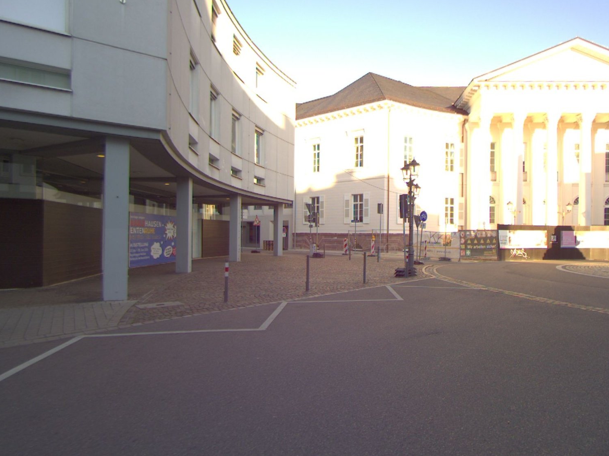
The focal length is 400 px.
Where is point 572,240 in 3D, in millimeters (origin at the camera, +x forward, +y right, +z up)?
(29448, 20799, -892)

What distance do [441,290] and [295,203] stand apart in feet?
109

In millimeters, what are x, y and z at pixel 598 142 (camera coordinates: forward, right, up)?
(36880, 28655, 8065)

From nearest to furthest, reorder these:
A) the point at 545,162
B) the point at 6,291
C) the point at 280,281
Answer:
the point at 6,291 < the point at 280,281 < the point at 545,162

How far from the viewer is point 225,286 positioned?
1140 centimetres

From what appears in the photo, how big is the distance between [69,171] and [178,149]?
16.0 feet

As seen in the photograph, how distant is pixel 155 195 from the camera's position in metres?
24.3

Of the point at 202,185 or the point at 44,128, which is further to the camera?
the point at 202,185

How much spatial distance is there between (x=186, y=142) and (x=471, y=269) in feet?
40.5

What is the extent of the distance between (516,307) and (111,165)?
9.04 m

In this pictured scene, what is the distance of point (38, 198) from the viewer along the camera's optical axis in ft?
35.9

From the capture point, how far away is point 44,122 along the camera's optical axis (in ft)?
27.9

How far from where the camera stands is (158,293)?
998 cm

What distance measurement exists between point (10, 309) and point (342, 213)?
105 feet

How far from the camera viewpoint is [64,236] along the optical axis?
40.6 feet

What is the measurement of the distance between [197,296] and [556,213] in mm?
39088

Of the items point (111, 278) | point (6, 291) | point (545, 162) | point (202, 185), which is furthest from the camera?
point (545, 162)

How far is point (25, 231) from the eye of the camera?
10828mm

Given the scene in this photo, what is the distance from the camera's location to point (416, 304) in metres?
8.24

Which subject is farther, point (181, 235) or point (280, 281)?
point (181, 235)

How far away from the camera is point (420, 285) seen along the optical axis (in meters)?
11.2

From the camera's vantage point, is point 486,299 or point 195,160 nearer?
point 486,299

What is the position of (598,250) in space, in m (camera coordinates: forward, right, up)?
(29.48, 23.00, -1.66)
